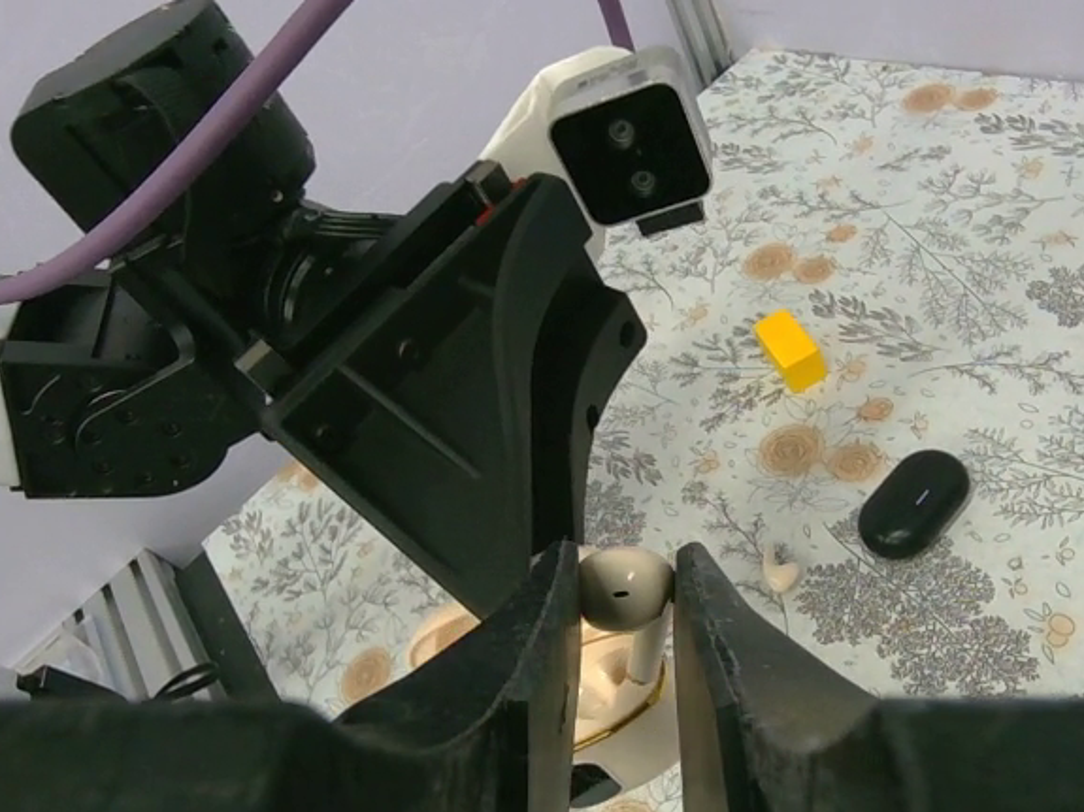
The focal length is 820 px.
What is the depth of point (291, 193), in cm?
25.6
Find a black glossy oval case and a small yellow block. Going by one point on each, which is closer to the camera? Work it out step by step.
Black glossy oval case: at (915, 505), depth ≈ 41.2 cm
Small yellow block: at (787, 349), depth ≈ 51.1 cm
Comparison: 41.2 < 51.1
Closer: black glossy oval case
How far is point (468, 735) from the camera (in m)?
0.062
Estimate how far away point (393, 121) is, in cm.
68.6
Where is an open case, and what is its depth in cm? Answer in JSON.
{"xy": [634, 711], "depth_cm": 16.3}
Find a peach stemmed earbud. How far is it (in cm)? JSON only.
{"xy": [624, 581], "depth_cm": 14.0}
